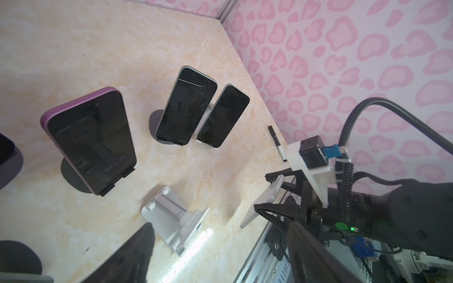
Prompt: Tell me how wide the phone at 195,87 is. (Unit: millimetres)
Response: I'd say 69 millimetres.

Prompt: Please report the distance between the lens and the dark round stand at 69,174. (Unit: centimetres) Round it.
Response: It's roughly 25 centimetres from the lens.

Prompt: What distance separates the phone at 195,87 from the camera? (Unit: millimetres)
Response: 278 millimetres or so.

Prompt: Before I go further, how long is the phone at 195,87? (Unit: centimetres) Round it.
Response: around 14 centimetres

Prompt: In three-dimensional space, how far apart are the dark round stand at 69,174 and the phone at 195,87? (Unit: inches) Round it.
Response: They're about 9 inches apart.

